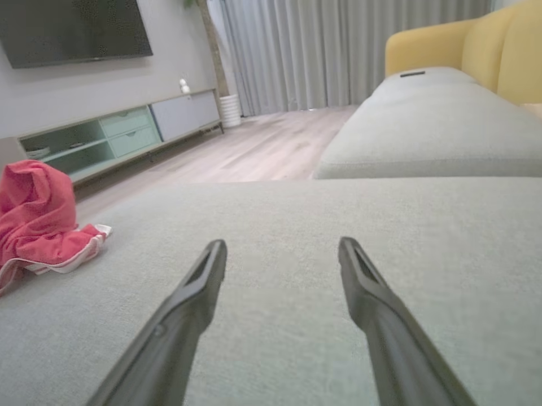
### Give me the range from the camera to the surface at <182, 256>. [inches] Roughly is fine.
13 in

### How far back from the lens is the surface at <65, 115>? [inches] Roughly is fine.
85 in

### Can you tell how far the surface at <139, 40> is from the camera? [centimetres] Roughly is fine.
266 cm

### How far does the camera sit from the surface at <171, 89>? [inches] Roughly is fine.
122 in

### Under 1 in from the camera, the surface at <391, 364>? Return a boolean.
False

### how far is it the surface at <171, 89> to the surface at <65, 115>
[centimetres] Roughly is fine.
119 cm

